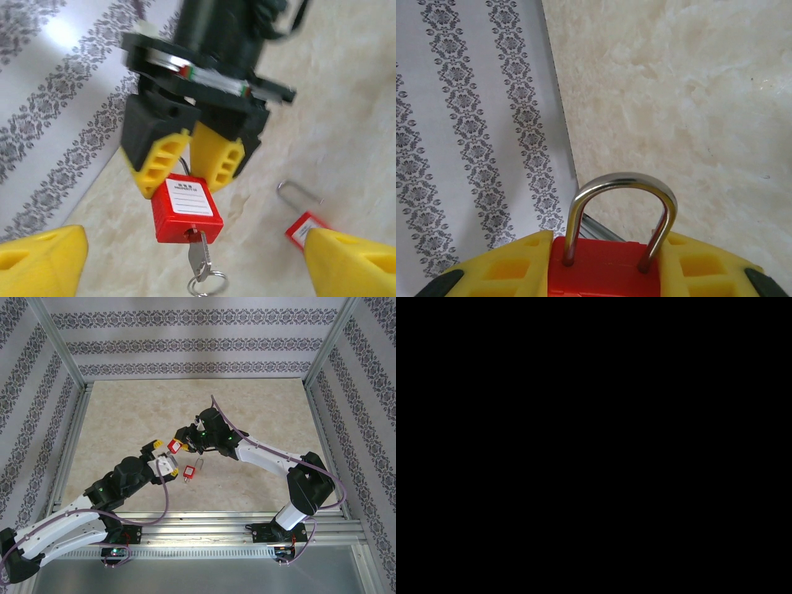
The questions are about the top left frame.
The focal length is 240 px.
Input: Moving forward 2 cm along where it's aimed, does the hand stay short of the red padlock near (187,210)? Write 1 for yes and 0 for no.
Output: 1
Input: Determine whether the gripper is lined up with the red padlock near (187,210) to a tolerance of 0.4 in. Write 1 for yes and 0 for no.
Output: 0
